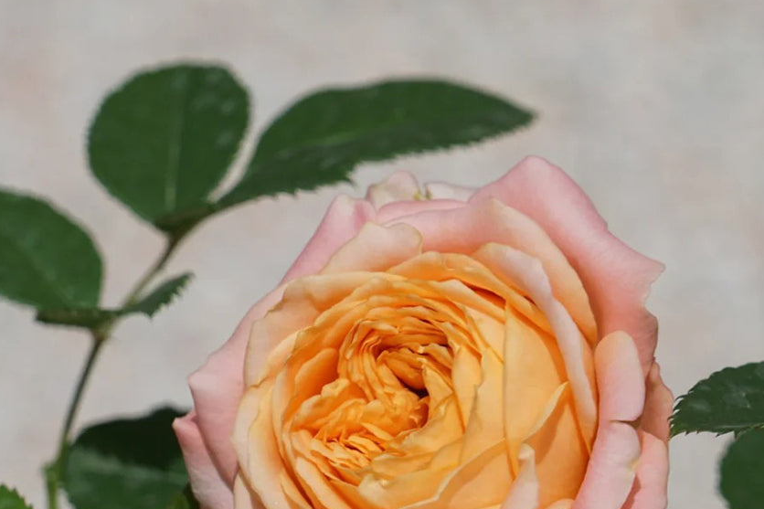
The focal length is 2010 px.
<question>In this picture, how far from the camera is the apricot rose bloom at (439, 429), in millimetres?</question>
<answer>Maybe 257 millimetres.</answer>
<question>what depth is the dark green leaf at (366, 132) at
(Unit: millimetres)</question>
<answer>Roughly 360 millimetres.</answer>
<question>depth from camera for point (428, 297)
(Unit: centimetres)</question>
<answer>The depth is 26.7 centimetres.</answer>
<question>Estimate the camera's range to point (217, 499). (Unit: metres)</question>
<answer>The camera is 0.278 metres from point (217, 499).</answer>
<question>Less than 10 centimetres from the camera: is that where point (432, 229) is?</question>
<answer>No</answer>
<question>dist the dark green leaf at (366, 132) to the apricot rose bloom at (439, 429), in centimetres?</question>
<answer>They're about 11.6 centimetres apart.</answer>
